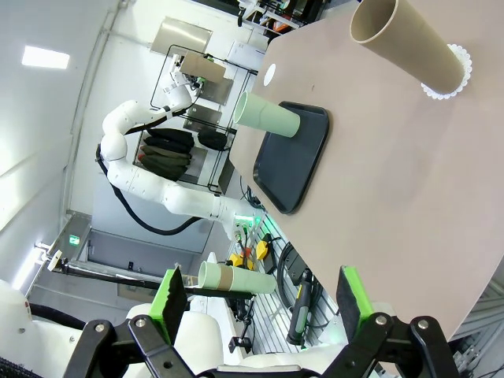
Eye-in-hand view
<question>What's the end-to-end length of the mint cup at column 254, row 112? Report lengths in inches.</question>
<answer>about 6.9 inches</answer>
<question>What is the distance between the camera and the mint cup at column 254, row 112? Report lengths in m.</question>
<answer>about 0.666 meters</answer>
